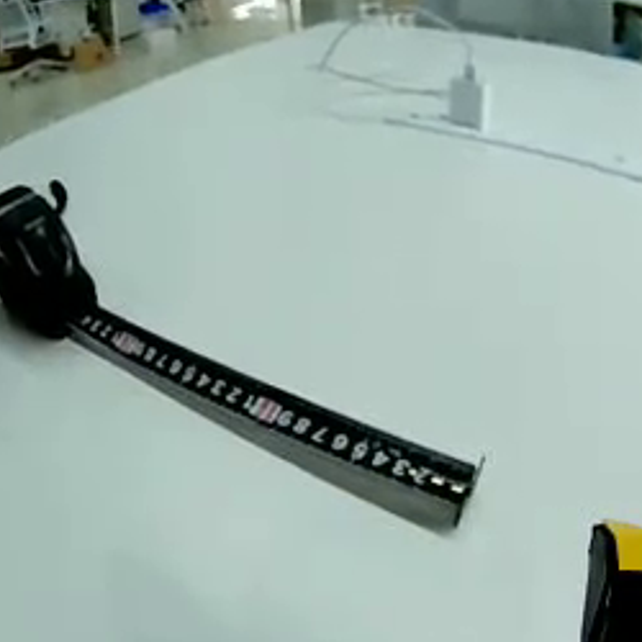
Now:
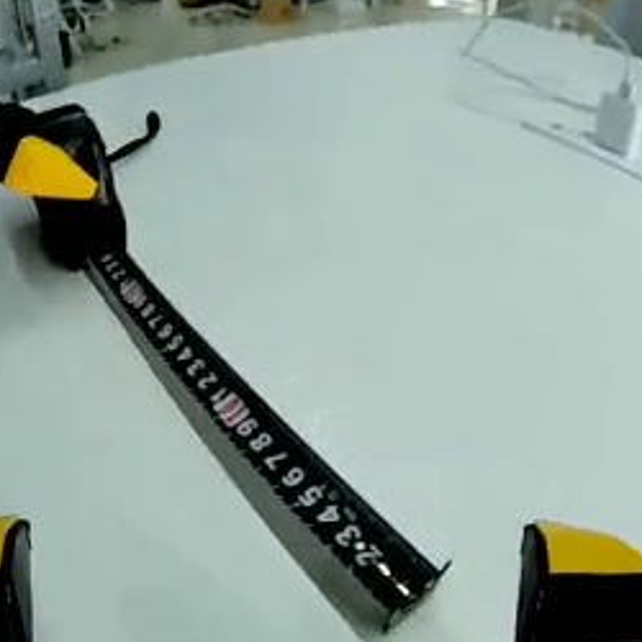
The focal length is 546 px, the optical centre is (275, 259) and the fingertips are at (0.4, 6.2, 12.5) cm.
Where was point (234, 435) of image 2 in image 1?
[278, 427]
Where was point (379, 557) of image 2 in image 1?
[429, 474]
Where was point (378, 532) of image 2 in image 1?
[422, 457]
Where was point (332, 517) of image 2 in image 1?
[383, 459]
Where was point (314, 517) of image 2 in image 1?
[370, 463]
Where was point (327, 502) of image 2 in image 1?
[374, 450]
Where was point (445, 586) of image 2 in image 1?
[485, 477]
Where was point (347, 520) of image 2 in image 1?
[395, 457]
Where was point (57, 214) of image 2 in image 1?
[26, 291]
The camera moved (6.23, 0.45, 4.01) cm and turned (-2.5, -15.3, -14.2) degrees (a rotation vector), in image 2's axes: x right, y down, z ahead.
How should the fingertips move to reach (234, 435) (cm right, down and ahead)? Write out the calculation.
Match in image 1: (278, 427)
Lens distortion: small
Corrected for the turn = (278, 427) rotated by (2.5, 15.3, 14.2) degrees = (385, 419)
Shift in x = 385 - 234 = 151 px
Pixels from centre = 385 - 275 = 110 px
Depth = (focal length · move right - pixels from centre · move ahead) / shift = (546 · 6.23 - 110 · 4.01) / 151 = (3401.58 - 441.1) / 151 = 2960.48 / 151 = 19.6 cm
Right of the camera ≈ -1.5 cm
Down from the camera ≈ 6.6 cm
Offset = (right, down, depth) - fingertips = (-1.5, 6.6, 19.6) - (0.4, 6.2, 12.5) = (-1.9, 0.4, 7.1) cm
Would closing now pinch that exact spot? no
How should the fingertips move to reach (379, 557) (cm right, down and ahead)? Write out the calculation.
Match in image 1: (429, 474)
Lens distortion: large, but it has little effect on this depth
Corrected for the turn = (429, 474) rotated by (2.5, 15.3, 14.2) degrees = (534, 521)
Shift in x = 534 - 379 = 155 px
Pixels from centre = 534 - 275 = 259 px
Depth = (focal length · move right - pixels from centre · move ahead) / shift = (546 · 6.23 - 259 · 4.01) / 155 = (3401.58 - 1038.59) / 155 = 2362.99 / 155 = 15.2 cm
Right of the camera ≈ 3.3 cm
Down from the camera ≈ 9.4 cm
Offset = (right, down, depth) - fingertips = (3.3, 9.4, 15.2) - (0.4, 6.2, 12.5) = (2.9, 3.2, 2.7) cm
Would closing now pinch that exact spot? no
